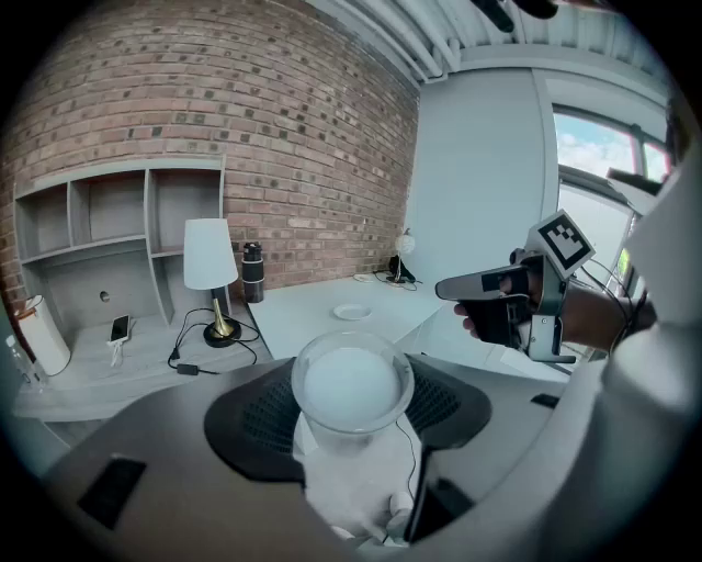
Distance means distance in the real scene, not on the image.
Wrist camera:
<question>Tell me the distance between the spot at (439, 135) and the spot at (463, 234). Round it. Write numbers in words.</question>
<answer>Ninety centimetres.</answer>
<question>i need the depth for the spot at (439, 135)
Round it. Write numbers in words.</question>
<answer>One hundred six centimetres.</answer>
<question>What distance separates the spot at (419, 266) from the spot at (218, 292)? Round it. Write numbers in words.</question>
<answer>One hundred forty-one centimetres.</answer>
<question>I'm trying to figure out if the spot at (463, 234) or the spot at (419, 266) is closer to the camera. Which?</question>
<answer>The spot at (463, 234).</answer>
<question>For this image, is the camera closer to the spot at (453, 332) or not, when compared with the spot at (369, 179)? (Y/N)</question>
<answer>N.</answer>
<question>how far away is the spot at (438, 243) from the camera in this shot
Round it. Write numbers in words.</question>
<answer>One hundred twenty-five centimetres.</answer>
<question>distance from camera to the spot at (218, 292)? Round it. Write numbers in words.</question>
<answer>Fifty-six centimetres.</answer>
